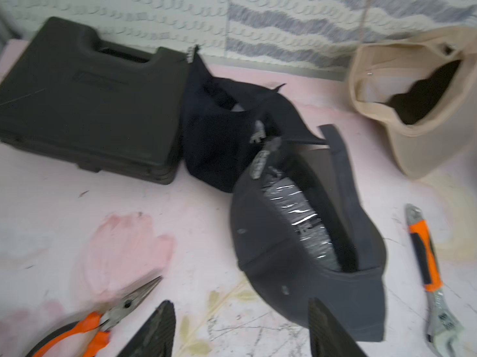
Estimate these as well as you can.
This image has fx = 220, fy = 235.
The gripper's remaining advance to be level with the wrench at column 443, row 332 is 120mm.
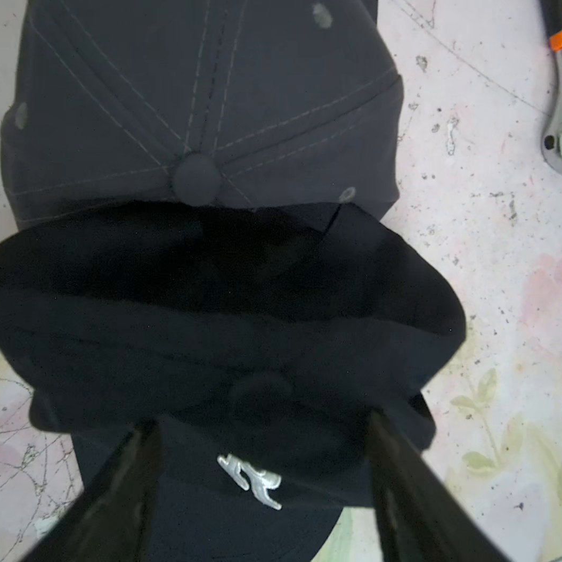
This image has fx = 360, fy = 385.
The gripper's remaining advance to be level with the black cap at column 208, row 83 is 53mm.
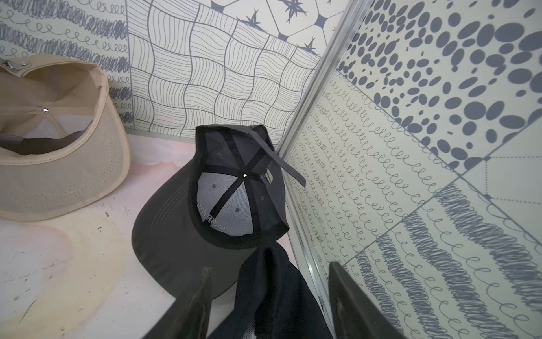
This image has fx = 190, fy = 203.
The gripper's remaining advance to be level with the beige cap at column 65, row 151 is 191mm.
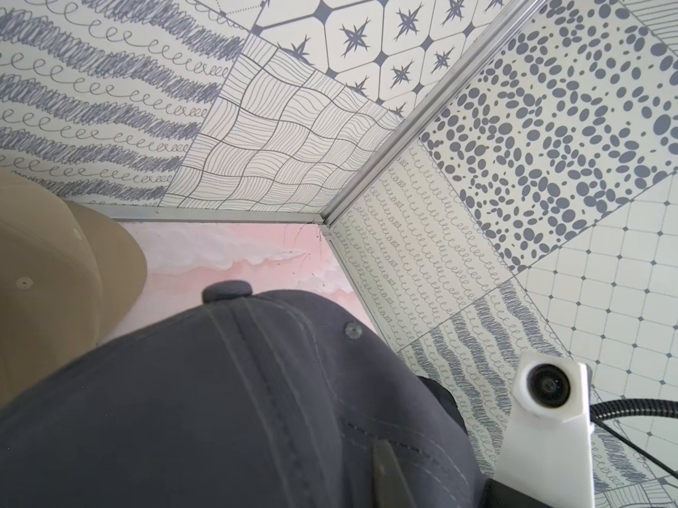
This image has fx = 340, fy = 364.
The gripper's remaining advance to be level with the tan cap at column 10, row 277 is 152mm.
